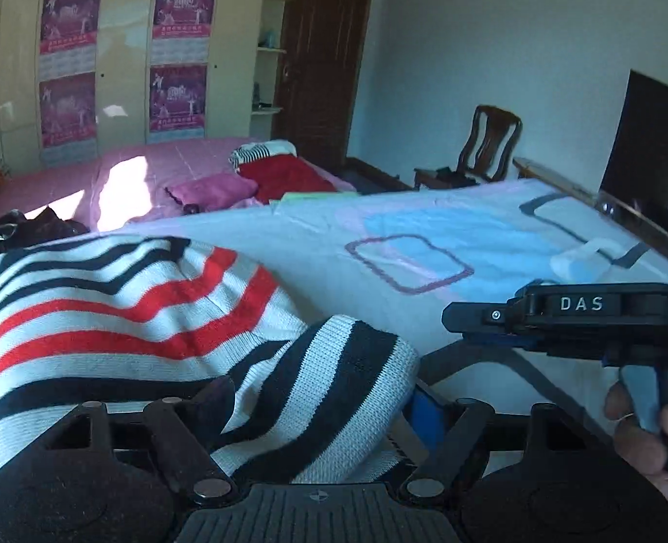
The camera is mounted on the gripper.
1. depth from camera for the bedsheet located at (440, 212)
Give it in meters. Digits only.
0.59
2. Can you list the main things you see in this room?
Striped knitwear, beds, pillow, chair, door, wall posters, dark screen, gripper
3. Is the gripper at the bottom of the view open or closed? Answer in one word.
Open
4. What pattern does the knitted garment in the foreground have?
It has black, red and pale grey stripes.
